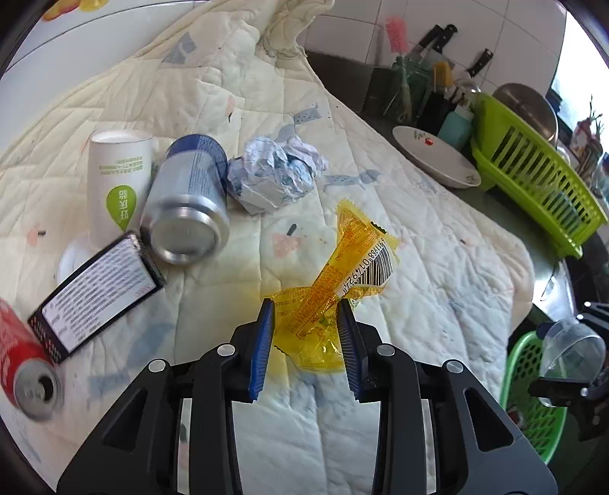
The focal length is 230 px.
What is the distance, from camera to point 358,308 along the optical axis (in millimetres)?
169

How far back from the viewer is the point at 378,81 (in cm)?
42.5

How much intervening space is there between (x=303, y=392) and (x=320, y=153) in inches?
9.84

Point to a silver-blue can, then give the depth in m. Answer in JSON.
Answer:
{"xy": [190, 201], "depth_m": 0.123}

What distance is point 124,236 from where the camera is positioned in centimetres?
11.5

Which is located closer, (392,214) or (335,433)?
(335,433)

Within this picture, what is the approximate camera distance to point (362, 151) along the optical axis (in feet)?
0.95

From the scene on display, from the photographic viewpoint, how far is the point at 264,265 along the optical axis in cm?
18.0

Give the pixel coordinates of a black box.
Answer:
(99, 293)

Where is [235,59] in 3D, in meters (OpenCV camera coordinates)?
(-0.075, -0.197, 0.182)

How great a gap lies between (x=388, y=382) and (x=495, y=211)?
1.427 ft

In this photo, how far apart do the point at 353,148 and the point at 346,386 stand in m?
0.27

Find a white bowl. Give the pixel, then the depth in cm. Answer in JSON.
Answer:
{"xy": [437, 156], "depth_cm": 39.2}

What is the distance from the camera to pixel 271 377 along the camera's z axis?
5.09 inches

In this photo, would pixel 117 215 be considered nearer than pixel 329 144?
Yes

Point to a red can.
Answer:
[23, 369]

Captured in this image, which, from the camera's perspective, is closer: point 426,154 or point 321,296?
point 321,296

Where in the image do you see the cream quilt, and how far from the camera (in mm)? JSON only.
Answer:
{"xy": [418, 236], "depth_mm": 228}

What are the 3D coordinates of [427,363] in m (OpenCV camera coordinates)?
(0.092, 0.090, 0.146)

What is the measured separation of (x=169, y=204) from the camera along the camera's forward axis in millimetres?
120

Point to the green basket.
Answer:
[533, 399]

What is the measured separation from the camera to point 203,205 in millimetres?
127

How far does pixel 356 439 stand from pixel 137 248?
0.18 meters
